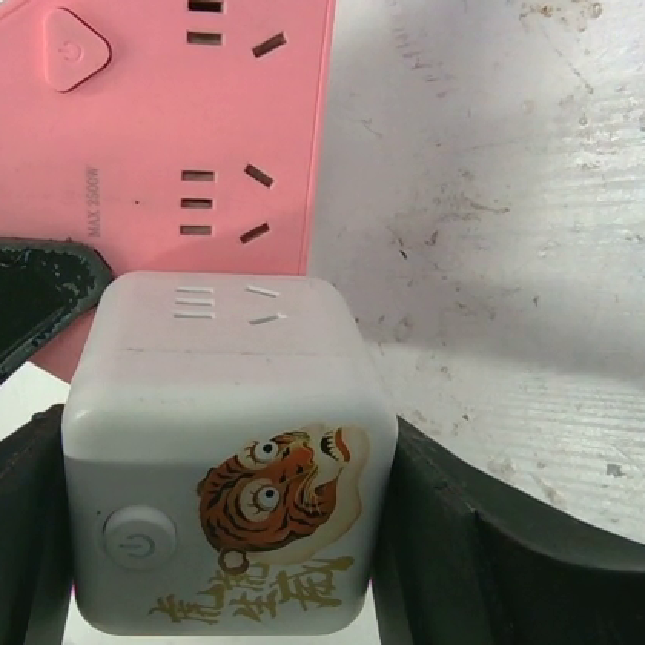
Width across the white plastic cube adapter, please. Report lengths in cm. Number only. 5.3
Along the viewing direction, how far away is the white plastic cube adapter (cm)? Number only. 10.6
